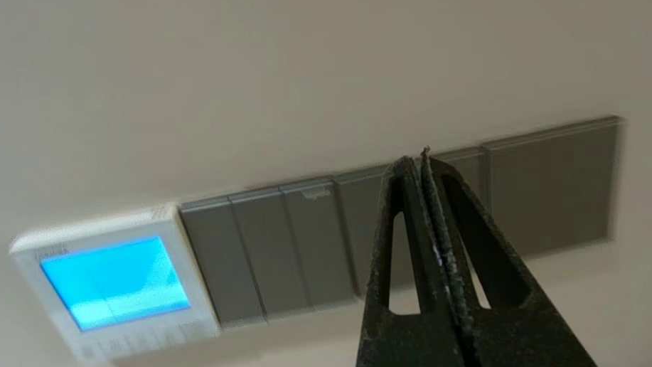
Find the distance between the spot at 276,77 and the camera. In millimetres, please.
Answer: Somewhere near 233 millimetres.
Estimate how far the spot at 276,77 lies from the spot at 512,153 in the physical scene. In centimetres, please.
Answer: I get 13.6 centimetres.
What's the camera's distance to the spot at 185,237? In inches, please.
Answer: It's 10.2 inches away.
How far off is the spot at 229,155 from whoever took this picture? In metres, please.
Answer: 0.251 metres.
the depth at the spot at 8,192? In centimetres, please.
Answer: 25.1 centimetres or so.
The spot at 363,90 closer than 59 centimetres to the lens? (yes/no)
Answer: yes
